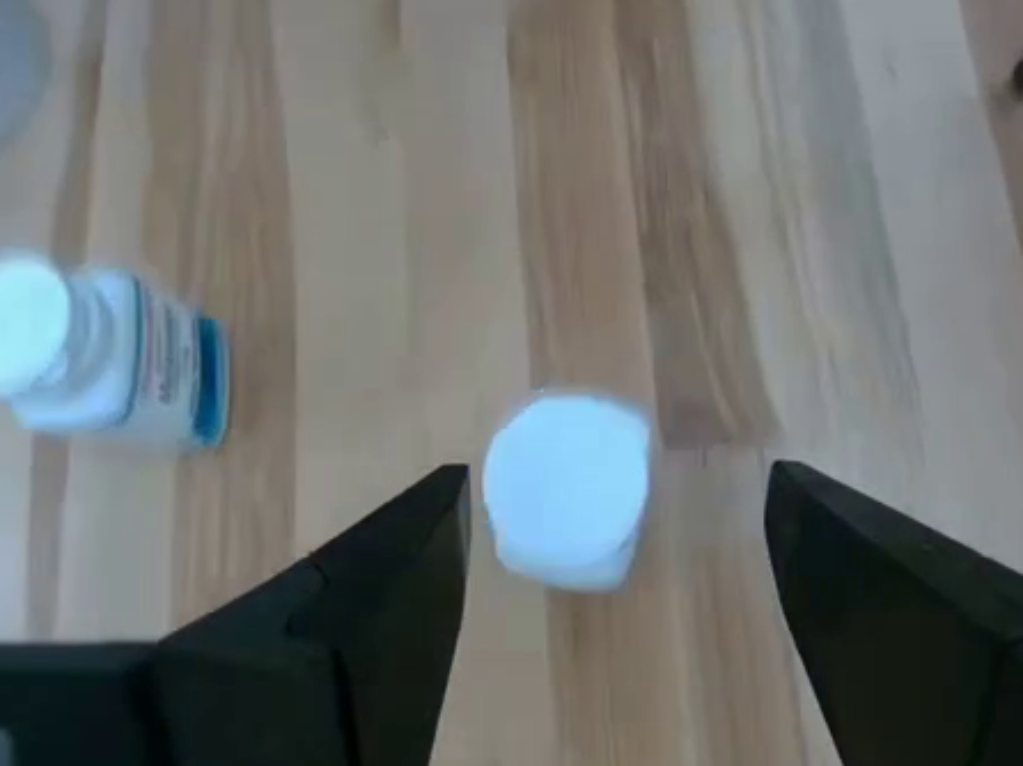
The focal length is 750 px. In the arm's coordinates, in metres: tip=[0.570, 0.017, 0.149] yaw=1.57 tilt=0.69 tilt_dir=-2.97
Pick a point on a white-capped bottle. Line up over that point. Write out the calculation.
White-capped bottle: at (567, 487)
Where the gripper would land: (634, 536)
Error right in the image ≈ -0.014 m
Error up in the image ≈ 0.011 m
Image right, in the arm's axes = (cos(yaw), sin(yaw)) = (cos(1.57), sin(1.57)) = (0.001, 1.000)
Image up, in the arm's axes = (-sin(yaw), cos(yaw)) = (-1.000, 0.001)
Move = error right · image right + error up · image up = -0.014 · (0.001, 1.000) + 0.011 · (-1.000, 0.001) = (-0.011, -0.014) m
New position = tip + move = (0.570, 0.017) + (-0.011, -0.014) = (0.559, 0.003) m
Distance to move = √((-0.011)² + (-0.014)²) = 0.018 m
Lined up to begin with (within 0.02 m)? 0.018 < 0.02, so yes
